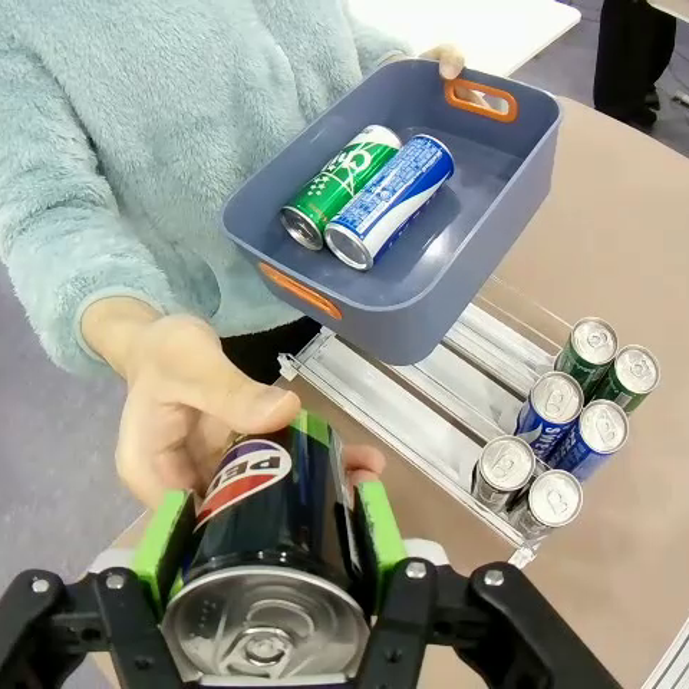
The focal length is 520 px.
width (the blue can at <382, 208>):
4.8 cm.
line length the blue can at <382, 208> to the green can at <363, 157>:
6.7 cm.
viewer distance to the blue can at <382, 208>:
40.4 cm.
